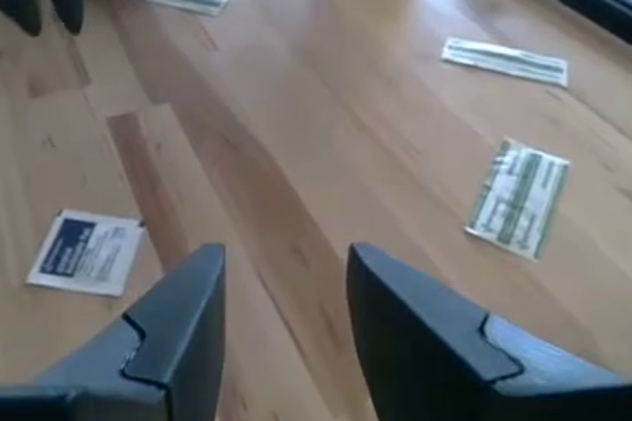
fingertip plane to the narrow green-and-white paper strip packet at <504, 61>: 33.1 cm.
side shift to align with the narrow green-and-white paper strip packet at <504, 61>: 18.8 cm right.
